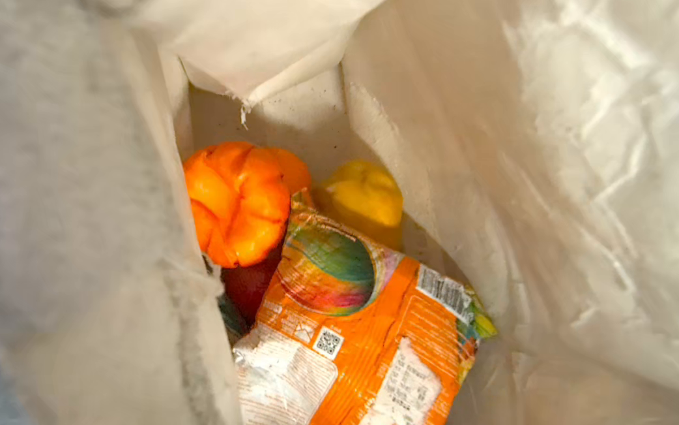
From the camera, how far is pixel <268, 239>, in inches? 9.3
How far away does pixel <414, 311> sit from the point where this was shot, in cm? 22.6
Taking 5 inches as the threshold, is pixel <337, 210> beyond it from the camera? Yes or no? Yes
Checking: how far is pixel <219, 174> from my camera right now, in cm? 23.4
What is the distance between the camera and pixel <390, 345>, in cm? 22.0
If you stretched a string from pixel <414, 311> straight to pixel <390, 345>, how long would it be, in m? 0.020
